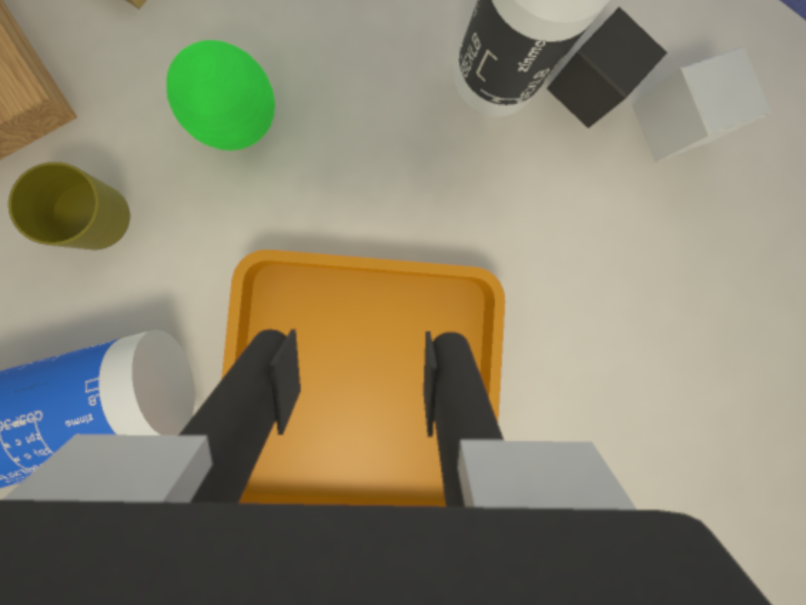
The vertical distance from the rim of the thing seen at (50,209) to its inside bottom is 2.5 cm.
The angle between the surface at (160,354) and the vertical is 0 deg.
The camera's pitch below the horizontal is 85 deg.
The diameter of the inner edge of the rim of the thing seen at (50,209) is 4.3 cm.
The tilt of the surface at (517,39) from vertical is 0 deg.
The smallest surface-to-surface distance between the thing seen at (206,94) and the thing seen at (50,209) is 5.6 cm.
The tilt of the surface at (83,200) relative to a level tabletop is 0 deg.
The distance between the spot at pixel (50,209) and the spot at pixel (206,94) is 12.6 cm.
